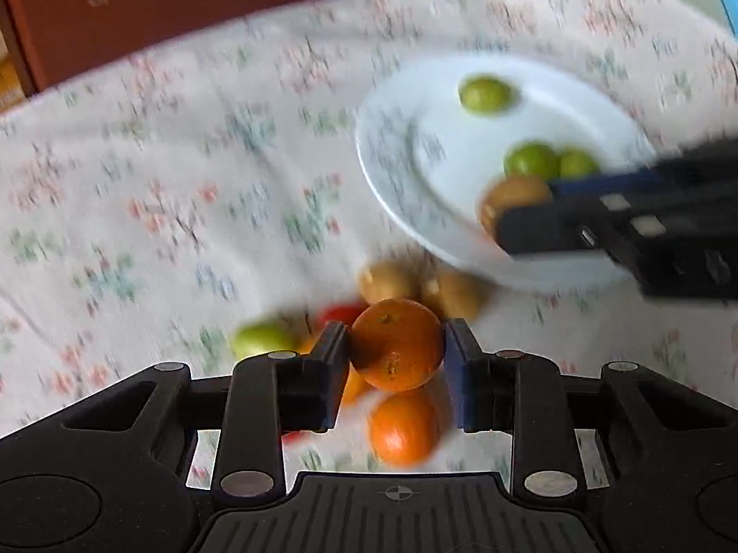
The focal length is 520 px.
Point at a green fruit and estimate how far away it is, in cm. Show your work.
Location: (532, 159)
Opposite edges: (506, 156), (560, 164)
Size in pixels = sqrt((560 - 506)^2 + (164 - 156)^2) = 55 px
Real size: about 3.3 cm
Distance from the camera = focal length * real size / size in pixels = 520 * 3.3 / 55 = 31.2 cm
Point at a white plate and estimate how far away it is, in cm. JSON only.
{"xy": [432, 159], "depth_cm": 31.9}
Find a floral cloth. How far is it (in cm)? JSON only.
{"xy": [185, 193], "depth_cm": 28.3}
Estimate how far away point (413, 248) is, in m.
0.281
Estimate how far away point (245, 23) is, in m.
0.379
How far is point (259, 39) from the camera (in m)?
0.372
